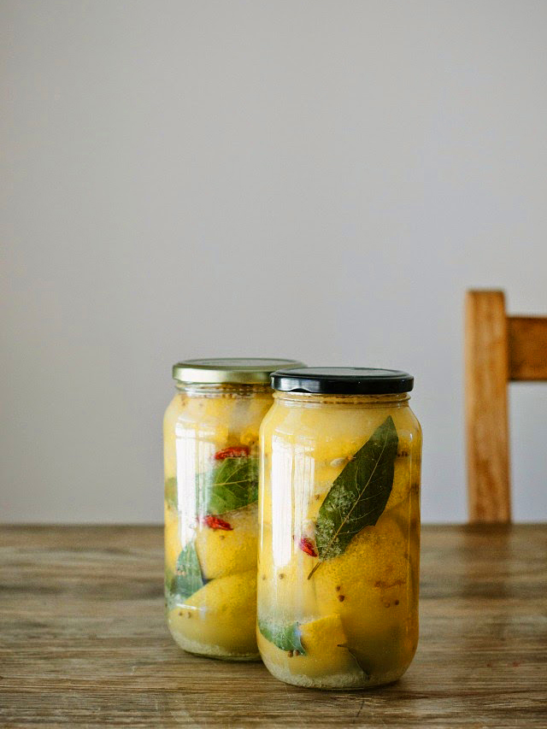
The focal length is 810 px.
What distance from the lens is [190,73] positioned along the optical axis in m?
1.88

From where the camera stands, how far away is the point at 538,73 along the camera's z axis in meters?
1.90

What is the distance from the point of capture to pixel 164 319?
1924 millimetres

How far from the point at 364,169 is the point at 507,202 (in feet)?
1.15

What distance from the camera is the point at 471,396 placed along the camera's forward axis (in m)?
1.03

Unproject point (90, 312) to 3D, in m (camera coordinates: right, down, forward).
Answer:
(-0.44, -0.12, 1.92)

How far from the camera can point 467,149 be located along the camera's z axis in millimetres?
1911

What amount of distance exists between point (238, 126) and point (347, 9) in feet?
1.21

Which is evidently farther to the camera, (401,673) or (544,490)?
(544,490)

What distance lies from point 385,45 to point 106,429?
1126 millimetres

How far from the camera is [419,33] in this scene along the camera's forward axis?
1892 millimetres

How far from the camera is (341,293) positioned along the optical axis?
6.33 ft

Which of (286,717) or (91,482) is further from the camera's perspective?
(91,482)

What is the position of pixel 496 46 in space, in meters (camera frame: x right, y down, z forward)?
(0.52, -0.75, 1.89)

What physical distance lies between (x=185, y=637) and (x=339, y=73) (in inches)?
63.0

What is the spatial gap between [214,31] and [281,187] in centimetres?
39

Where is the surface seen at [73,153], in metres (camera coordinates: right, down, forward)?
(-0.47, -0.50, 1.91)

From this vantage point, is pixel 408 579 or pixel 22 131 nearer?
pixel 408 579

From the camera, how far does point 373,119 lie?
1.91 metres

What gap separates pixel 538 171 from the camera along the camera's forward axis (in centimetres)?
193

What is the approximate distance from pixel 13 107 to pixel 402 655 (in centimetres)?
174
